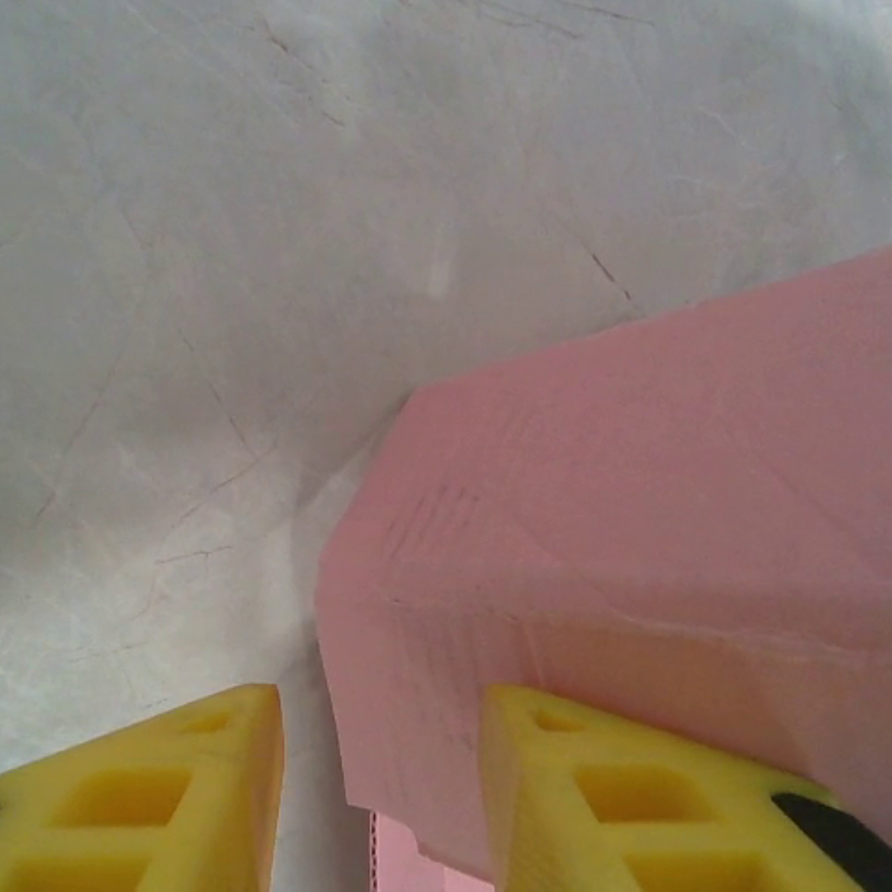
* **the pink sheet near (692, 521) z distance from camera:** 7.6 cm
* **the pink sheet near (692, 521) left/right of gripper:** right
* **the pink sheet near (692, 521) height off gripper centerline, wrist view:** 3.2 cm up
